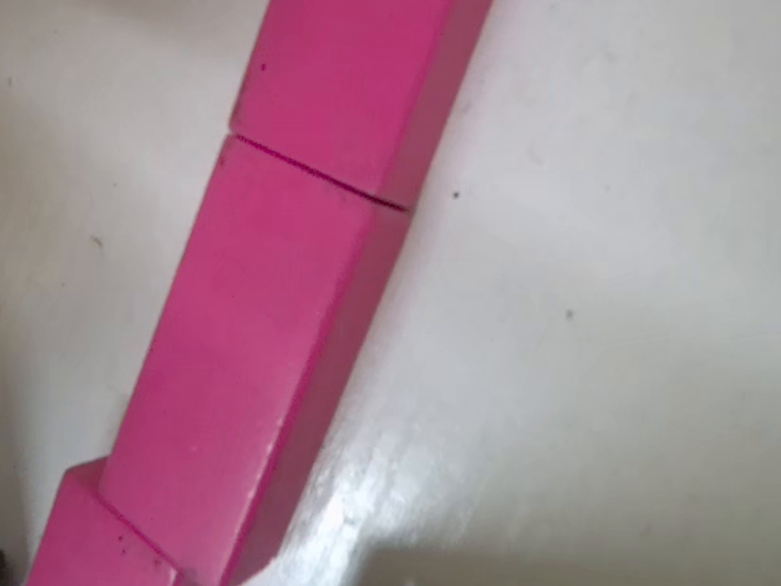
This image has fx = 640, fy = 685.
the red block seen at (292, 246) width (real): 3 cm
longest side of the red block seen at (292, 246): 6 cm
